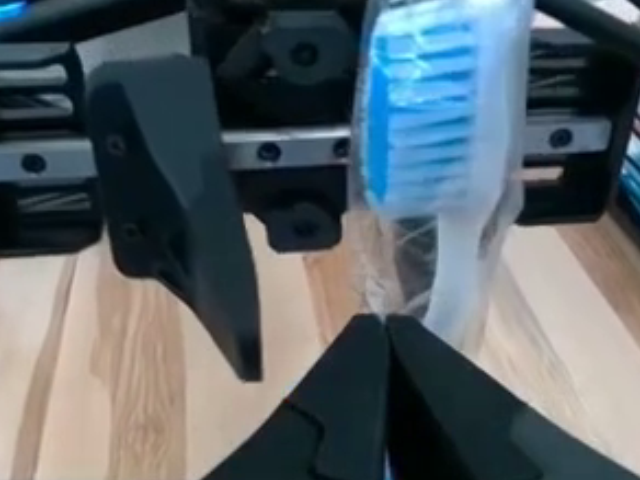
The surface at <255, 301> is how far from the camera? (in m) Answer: 0.126
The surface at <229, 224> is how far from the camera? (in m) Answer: 0.138
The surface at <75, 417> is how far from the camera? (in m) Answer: 0.439
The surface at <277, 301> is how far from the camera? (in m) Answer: 0.488
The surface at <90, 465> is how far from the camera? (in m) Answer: 0.409
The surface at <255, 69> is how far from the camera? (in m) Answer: 0.189
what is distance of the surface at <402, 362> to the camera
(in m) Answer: 0.087
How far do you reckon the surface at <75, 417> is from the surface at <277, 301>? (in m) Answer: 0.148
